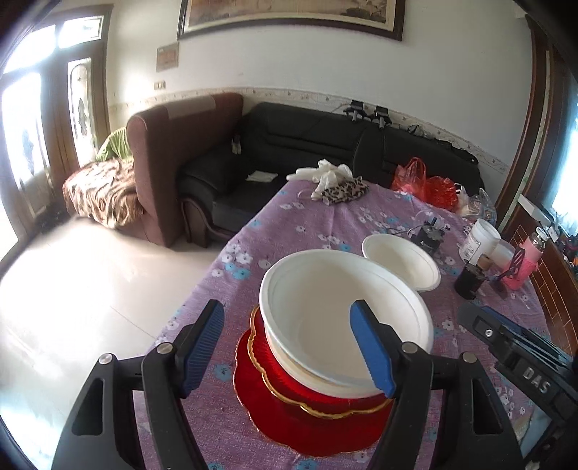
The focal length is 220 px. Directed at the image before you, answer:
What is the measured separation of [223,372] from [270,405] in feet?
0.226

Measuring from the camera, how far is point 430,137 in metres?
1.247

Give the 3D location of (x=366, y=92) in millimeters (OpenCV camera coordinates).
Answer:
(567, -1093, 1253)

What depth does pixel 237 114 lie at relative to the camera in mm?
1486

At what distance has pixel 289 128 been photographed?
1.365 m

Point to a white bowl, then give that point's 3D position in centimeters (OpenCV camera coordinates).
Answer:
[326,307], at (3.7, 6.0, 20.5)

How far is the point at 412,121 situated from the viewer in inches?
49.78

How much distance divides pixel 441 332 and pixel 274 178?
4.321ft

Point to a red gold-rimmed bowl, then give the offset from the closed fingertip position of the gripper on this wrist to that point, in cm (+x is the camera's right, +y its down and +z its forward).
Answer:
(289, 383), offset (0.2, 7.2, 1.6)

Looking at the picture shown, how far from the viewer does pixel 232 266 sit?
34.5 cm

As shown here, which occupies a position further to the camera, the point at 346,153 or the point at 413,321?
the point at 346,153

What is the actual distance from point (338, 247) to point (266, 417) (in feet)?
1.052

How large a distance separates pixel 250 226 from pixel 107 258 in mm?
1489

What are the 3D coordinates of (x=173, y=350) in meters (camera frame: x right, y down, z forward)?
(-0.043, 0.040, 0.068)

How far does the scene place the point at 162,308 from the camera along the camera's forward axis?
104.7cm

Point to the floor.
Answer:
[90,290]

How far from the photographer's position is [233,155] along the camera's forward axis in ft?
4.454

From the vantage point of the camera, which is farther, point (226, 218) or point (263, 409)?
point (226, 218)

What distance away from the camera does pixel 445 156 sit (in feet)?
3.724

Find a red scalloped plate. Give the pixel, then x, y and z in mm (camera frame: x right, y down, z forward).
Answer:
(274, 415), at (-14, 178, 180)

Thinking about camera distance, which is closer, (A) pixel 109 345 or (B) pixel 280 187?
(A) pixel 109 345
